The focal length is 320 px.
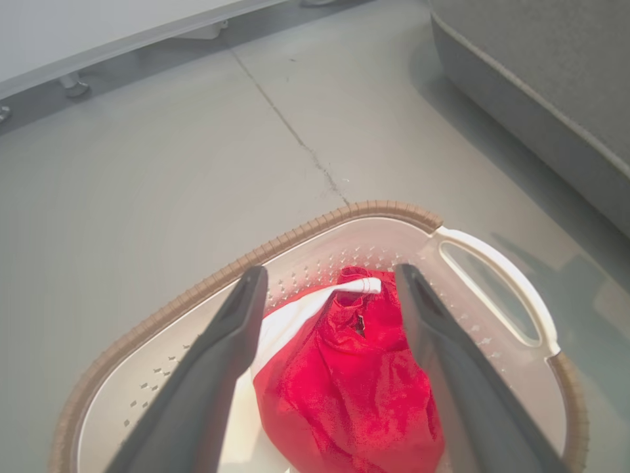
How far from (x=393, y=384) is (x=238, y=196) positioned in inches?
11.46

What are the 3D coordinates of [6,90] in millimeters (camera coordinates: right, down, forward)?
(-396, -187, 413)

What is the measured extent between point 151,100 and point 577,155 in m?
0.593

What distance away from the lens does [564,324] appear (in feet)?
1.149

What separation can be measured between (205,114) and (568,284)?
1.795 ft

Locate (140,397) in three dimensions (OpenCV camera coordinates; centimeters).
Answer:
(-11.3, 10.5, 21.6)

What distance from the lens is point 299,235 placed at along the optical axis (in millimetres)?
238

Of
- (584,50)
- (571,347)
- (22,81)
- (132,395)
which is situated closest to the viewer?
(132,395)

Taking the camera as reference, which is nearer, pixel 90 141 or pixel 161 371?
pixel 161 371

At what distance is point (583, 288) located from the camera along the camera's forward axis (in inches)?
14.49

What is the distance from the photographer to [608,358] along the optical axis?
1.082ft

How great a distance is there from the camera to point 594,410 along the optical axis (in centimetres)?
30.8

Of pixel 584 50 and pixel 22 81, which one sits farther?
pixel 22 81

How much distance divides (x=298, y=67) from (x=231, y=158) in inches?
8.24

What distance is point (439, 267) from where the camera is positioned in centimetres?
25.8

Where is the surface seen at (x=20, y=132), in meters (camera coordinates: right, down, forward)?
(-0.437, -0.155, 0.484)

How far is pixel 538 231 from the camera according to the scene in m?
0.402

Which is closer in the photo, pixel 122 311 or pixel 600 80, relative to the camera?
pixel 600 80

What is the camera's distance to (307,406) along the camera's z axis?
0.272m

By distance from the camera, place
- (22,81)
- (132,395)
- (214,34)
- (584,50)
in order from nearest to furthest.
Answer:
(132,395) → (584,50) → (22,81) → (214,34)

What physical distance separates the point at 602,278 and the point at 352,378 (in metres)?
0.346

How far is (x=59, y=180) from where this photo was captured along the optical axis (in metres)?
0.447

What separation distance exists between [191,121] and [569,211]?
556mm
